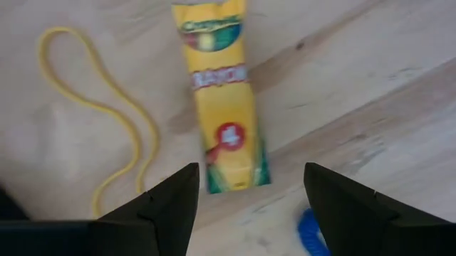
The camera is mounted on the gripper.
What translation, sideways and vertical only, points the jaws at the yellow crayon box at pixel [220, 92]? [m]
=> 0.015 m to the left, 0.035 m up
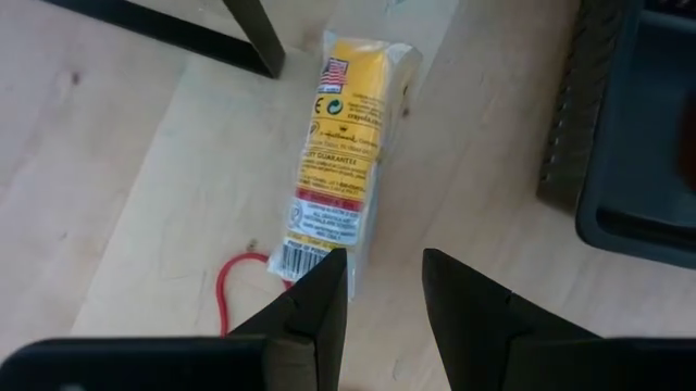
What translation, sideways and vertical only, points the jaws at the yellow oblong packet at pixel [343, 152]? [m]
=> 0.013 m to the left, 0.029 m up
